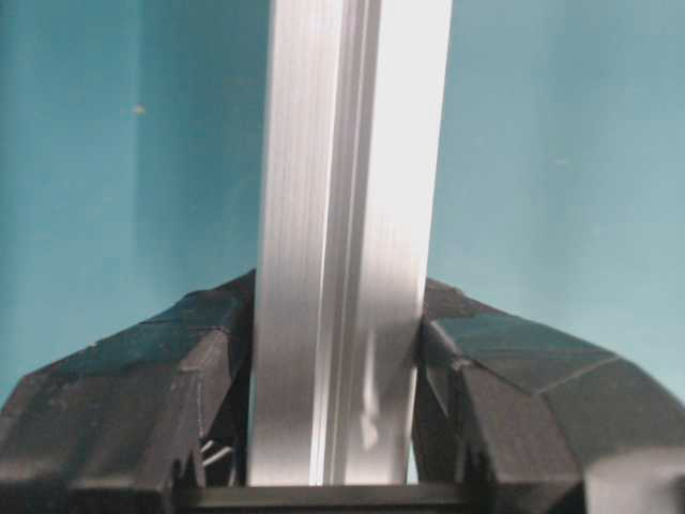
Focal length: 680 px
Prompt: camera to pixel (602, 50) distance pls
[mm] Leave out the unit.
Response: 266

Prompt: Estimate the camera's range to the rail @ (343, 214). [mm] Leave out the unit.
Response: 118

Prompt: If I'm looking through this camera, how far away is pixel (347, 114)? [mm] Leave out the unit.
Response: 116

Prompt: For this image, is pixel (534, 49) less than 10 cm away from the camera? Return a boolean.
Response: False

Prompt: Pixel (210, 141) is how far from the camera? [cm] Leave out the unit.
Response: 27.0

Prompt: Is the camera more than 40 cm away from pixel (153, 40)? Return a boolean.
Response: False

